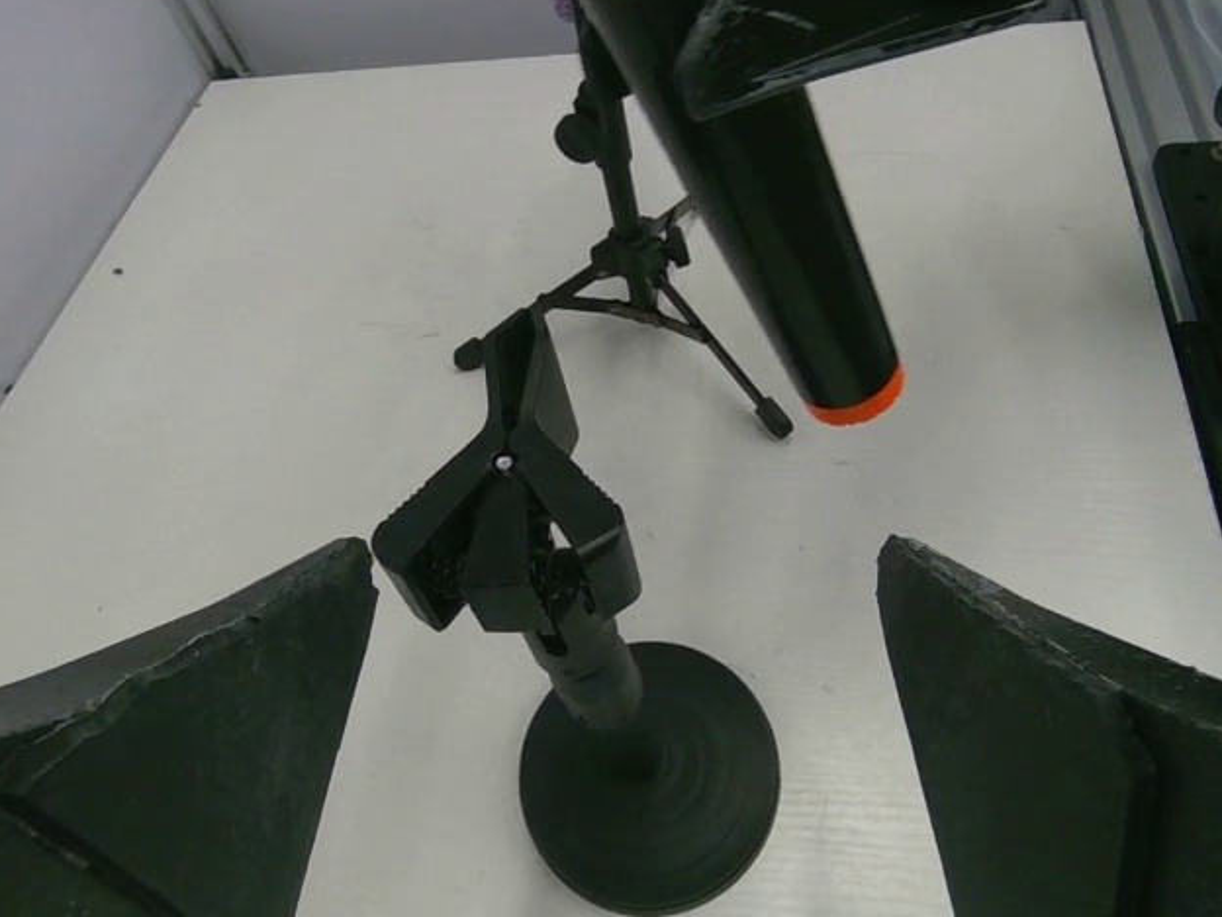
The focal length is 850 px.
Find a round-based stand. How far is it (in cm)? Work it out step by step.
Location: (647, 798)
Edges: (538, 851), (764, 717)
Apparent size = √((764 − 538)² + (851 − 717)²) = 263 px
Real size ≈ 10.7 cm
Depth = focal length × real size / apparent size = 850 × 10.7 / 263 = 34.6 cm
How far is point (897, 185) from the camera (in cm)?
53.4
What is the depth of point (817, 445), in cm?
44.0
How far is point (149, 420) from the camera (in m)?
0.523
